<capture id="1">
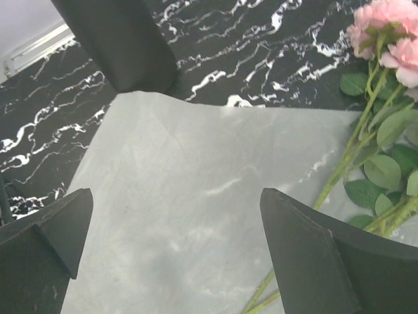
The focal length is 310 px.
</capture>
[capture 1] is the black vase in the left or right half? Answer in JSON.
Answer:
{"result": "left"}
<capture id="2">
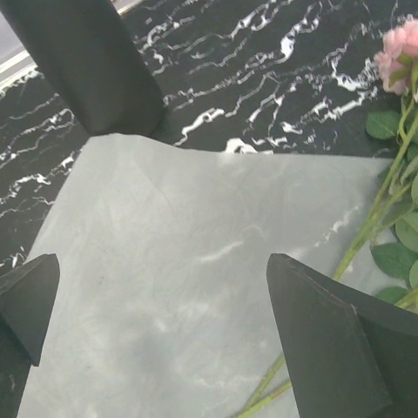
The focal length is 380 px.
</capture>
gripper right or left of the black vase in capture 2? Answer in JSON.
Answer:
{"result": "right"}
